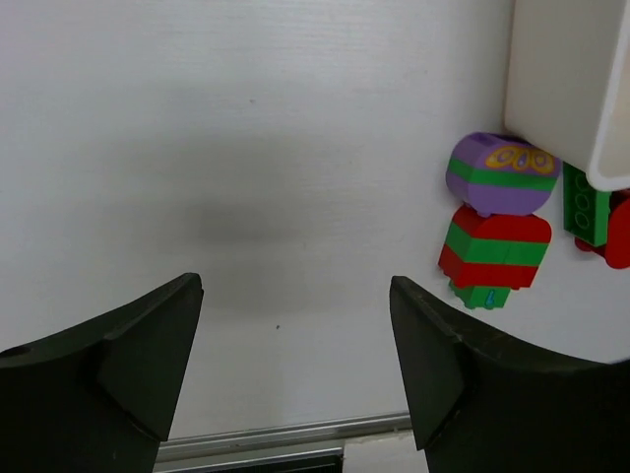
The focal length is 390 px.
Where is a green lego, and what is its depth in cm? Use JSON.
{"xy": [587, 206], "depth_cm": 28.1}
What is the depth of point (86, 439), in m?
0.08
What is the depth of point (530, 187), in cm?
25.6
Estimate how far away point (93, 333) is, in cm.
8.8
